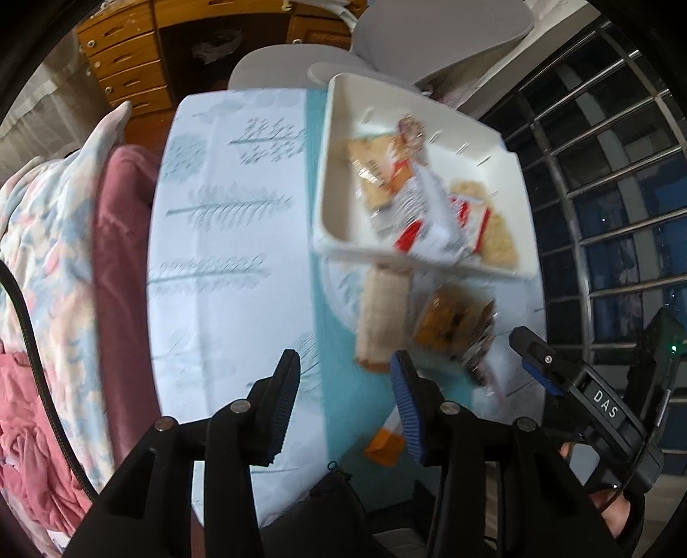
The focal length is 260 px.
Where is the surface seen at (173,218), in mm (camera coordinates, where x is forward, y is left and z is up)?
(281, 217, 94)

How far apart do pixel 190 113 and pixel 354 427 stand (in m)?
0.52

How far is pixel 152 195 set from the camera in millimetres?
502

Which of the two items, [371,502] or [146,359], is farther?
[146,359]

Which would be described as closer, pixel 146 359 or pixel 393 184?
pixel 393 184

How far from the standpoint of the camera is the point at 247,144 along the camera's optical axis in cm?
31.6

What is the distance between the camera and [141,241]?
46.7 centimetres

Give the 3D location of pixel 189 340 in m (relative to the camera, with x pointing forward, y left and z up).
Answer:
(0.273, 0.181, -0.058)

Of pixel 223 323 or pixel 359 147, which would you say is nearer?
pixel 223 323

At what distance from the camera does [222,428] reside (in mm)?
63

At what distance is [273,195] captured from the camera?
31.9 cm

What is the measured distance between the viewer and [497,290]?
40.3 centimetres

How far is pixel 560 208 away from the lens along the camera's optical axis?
46.7 centimetres

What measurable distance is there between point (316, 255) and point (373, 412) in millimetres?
216

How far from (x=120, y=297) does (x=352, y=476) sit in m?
0.54

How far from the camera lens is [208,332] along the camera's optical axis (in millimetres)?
281

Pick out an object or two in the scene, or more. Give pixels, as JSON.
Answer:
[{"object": "white tray", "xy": [331, 181]}]

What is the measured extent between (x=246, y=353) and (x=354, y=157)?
28.2cm
